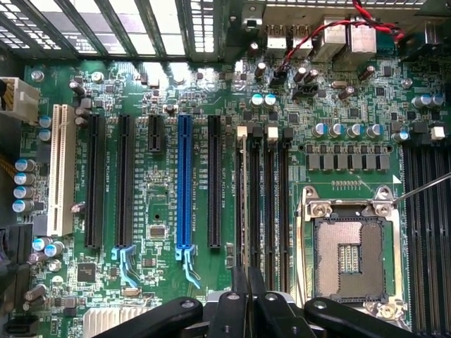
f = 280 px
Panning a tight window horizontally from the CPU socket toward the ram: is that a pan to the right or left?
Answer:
Left.
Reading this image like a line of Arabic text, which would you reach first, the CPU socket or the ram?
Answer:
The CPU socket.
